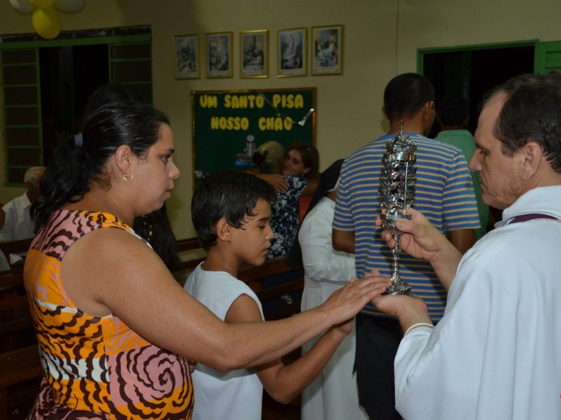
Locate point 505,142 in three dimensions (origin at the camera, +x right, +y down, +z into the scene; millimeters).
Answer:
(544, -163, 1425)

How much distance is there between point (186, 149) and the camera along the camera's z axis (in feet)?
24.6

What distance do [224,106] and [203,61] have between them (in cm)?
62

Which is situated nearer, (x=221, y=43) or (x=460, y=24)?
(x=460, y=24)

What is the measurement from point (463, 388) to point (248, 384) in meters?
0.80

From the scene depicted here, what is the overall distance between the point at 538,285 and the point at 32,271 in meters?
1.20

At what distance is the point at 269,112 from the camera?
22.5ft

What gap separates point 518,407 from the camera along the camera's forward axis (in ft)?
4.20

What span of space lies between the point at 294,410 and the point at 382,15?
13.2ft

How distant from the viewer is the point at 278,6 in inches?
262

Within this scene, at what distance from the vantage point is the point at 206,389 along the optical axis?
1.95 m

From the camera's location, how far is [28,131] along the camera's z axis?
8.50 m

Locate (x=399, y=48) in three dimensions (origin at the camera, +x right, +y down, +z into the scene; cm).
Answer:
(121, -164, 600)

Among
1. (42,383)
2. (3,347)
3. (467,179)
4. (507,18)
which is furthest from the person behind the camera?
(507,18)

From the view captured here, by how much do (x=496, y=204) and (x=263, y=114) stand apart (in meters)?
5.53

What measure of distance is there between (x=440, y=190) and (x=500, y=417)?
52.8 inches

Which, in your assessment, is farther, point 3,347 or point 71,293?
point 3,347

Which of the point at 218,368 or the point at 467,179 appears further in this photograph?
the point at 467,179

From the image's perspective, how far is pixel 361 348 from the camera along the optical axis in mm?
2714

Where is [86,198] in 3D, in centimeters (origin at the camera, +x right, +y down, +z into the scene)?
(-51, -3, 156)

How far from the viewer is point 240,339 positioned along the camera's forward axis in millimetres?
1468

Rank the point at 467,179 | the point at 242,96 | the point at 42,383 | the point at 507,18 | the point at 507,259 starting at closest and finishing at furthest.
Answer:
1. the point at 507,259
2. the point at 42,383
3. the point at 467,179
4. the point at 507,18
5. the point at 242,96

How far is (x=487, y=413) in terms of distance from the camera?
1.27 metres
